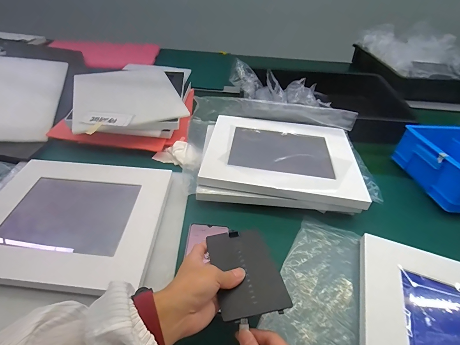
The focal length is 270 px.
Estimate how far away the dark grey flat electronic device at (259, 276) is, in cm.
35.2
